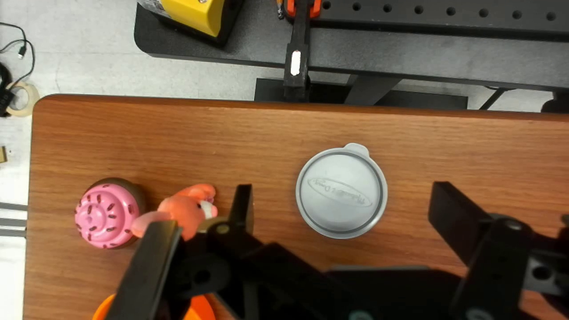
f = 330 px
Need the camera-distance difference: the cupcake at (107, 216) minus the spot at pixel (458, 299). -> Approx. 14.2 cm.
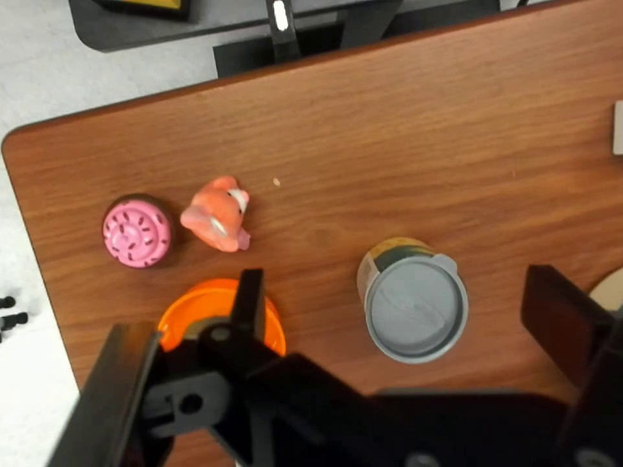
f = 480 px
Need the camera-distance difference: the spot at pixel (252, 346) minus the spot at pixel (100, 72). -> Approx. -96.5 cm.
